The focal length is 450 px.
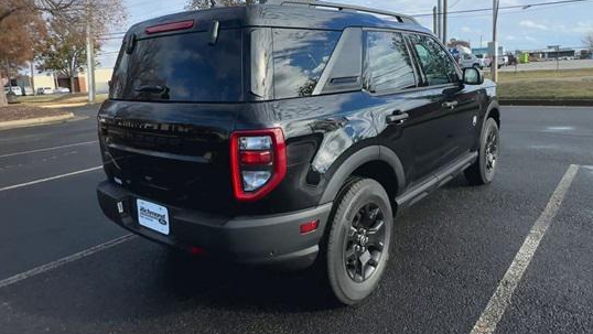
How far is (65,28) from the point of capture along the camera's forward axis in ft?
67.4

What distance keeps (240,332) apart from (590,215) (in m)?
3.55

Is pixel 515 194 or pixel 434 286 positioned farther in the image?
pixel 515 194

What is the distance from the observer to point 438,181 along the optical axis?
398cm

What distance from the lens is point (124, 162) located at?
3064mm

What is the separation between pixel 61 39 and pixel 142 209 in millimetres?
25392

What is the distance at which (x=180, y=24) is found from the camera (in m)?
2.81

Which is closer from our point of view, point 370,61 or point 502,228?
point 370,61

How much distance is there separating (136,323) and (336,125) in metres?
1.74

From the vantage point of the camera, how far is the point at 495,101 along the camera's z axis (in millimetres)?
5383

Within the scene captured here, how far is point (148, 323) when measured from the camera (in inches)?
111

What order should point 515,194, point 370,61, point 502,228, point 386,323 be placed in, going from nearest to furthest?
point 386,323
point 370,61
point 502,228
point 515,194

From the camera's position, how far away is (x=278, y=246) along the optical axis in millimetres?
2463

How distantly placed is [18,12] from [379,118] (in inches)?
850

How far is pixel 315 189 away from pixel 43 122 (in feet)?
63.0

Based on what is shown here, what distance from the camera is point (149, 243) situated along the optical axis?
4.10m

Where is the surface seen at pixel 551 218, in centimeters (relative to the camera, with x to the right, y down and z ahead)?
(241, 49, 428)

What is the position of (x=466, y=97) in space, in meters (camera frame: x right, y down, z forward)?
(1.69, -0.69, 4.49)

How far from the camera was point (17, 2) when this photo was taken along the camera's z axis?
1864 centimetres

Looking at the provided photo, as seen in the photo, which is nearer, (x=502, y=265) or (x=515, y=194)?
(x=502, y=265)

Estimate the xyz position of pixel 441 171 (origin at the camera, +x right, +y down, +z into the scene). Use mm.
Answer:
(1312, 39, 4096)

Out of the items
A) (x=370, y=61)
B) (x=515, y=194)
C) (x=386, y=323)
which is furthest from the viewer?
(x=515, y=194)

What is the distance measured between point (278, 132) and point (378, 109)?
0.99m
